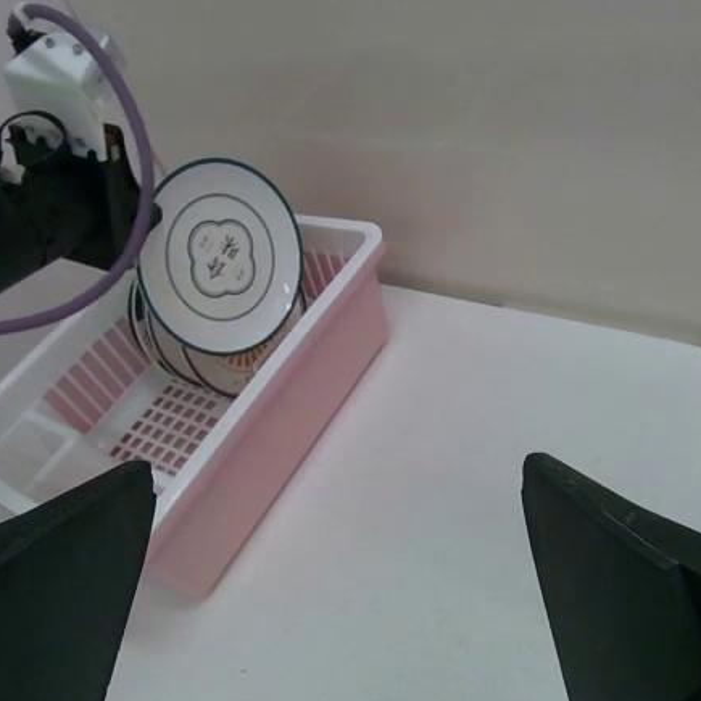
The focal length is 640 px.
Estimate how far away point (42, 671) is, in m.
0.096
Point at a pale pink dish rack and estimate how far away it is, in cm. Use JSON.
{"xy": [86, 406], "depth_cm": 75.0}
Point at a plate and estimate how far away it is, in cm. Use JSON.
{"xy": [221, 258], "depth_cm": 59.1}
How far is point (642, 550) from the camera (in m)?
0.087
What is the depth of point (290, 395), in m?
0.608
